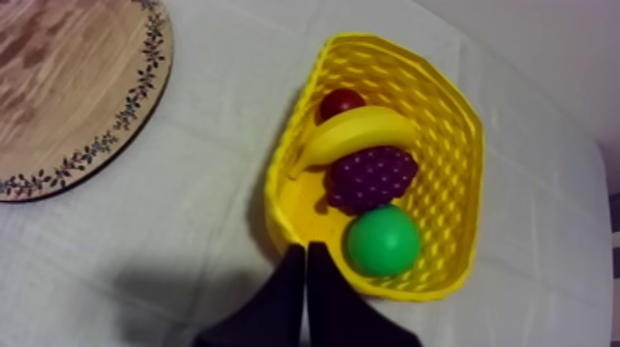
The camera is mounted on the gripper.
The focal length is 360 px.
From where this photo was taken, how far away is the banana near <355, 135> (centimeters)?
That's 31.5 centimeters.

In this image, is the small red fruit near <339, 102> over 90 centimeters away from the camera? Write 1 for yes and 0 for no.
0

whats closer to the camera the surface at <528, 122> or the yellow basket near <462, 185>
It looks like the yellow basket near <462, 185> is nearer.

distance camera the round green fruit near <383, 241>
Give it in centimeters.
Approximately 30.0 centimeters.

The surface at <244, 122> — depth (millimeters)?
Somewhere near 343 millimeters.

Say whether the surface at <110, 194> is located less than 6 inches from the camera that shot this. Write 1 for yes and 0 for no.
0

